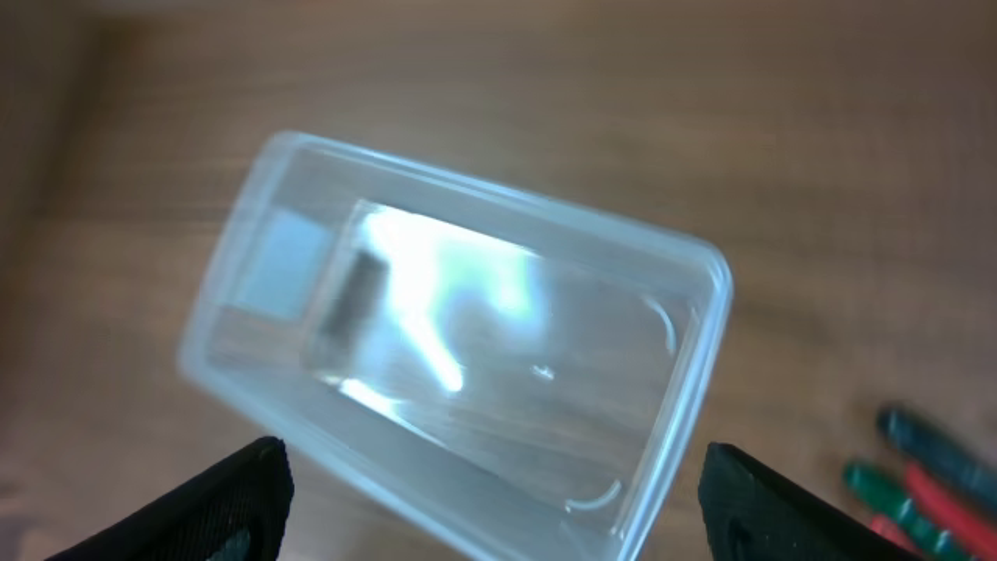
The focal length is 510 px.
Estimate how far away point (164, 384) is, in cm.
47.7
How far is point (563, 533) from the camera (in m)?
0.33
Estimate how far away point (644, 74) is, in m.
0.38
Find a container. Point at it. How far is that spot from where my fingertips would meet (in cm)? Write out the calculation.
Where the fingertips would meet: pixel (492, 464), depth ≈ 9.5 cm
Container: pixel (458, 328), depth ≈ 38.6 cm
Forward = object depth - fingertip depth = 38.6 - 9.5 = 29.1 cm
Right of the fingertips ≈ -2.7 cm
Down from the fingertips ≈ 0.3 cm
Distance = √(forward² + right² + down²) = √(29.1² + (-2.7)² + 0.3²) = 29.2 cm
